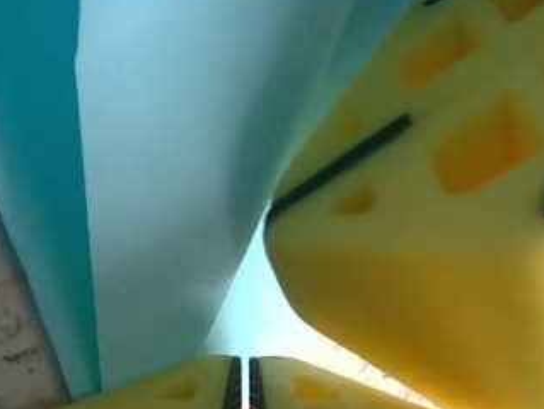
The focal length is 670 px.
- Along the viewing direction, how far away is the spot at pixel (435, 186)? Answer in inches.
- The depth is 2.5 in.
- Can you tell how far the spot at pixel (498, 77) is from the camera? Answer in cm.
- I'd estimate 6.7 cm.
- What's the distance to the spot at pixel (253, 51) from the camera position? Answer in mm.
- Around 85 mm.
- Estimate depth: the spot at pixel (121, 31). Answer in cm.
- That's 7.1 cm.
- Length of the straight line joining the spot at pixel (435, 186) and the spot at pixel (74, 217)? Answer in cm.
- About 3.8 cm.
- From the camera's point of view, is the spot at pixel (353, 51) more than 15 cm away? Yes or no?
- No.
